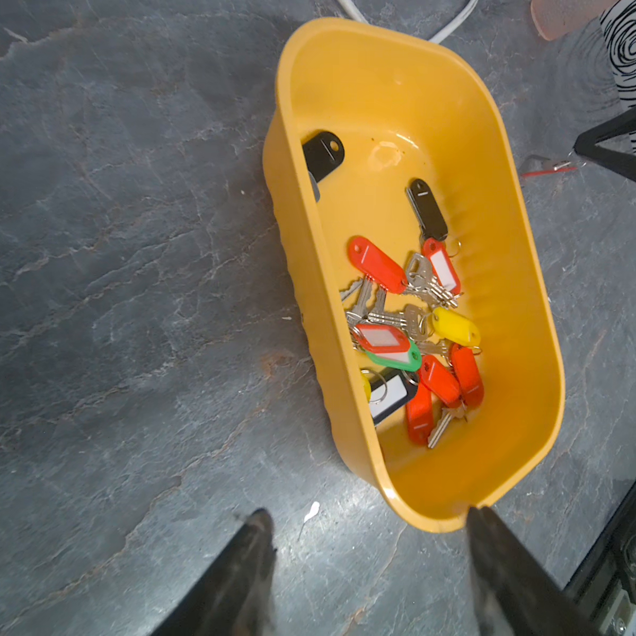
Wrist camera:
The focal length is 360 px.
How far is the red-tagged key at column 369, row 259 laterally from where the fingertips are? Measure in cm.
left: 0.1
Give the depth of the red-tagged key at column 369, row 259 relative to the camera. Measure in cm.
23.8
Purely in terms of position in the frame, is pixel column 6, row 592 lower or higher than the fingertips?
lower
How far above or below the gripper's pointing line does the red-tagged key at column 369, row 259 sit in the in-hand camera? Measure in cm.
up: 1.5
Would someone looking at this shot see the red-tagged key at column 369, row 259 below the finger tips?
no
